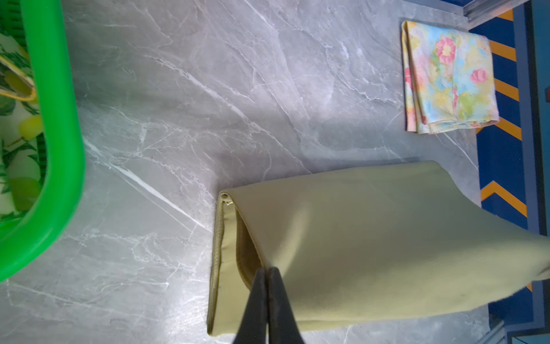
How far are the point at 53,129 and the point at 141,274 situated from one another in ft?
0.523

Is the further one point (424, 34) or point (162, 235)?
point (424, 34)

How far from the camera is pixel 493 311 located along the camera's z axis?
49.2 cm

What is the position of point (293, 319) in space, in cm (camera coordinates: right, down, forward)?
(0.8, 4.7, 6.4)

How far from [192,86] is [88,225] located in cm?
16.9

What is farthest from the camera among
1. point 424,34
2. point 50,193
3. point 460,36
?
point 460,36

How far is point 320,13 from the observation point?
289 millimetres

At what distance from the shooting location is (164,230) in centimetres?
21.1

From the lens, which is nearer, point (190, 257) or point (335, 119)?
point (190, 257)

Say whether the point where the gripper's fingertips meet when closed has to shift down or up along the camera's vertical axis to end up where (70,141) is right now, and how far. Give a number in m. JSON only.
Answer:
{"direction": "up", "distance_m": 0.065}

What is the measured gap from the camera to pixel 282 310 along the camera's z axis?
2.63 inches

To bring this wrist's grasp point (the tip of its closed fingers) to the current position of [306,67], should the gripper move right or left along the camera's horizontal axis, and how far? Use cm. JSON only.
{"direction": "right", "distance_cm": 5.7}

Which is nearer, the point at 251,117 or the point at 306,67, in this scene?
the point at 251,117

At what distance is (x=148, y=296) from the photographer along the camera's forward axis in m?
0.206

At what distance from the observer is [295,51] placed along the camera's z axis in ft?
0.895

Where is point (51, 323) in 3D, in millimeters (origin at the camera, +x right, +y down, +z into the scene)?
(-200, 134, 177)

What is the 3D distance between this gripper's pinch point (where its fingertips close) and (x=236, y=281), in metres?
0.167

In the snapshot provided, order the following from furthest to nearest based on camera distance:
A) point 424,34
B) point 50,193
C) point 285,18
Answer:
point 424,34, point 285,18, point 50,193

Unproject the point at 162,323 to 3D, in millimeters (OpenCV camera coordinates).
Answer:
(-115, 158, 211)

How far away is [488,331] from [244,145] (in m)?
0.733

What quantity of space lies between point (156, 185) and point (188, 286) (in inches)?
4.51

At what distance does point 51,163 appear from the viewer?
106 mm

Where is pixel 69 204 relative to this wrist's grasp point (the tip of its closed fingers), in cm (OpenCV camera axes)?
(-11.2, -3.2, 1.5)

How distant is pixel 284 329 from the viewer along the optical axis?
0.197ft

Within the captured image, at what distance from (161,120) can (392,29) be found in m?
0.413

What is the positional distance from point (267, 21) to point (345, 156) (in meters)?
0.213

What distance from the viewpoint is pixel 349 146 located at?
309 millimetres
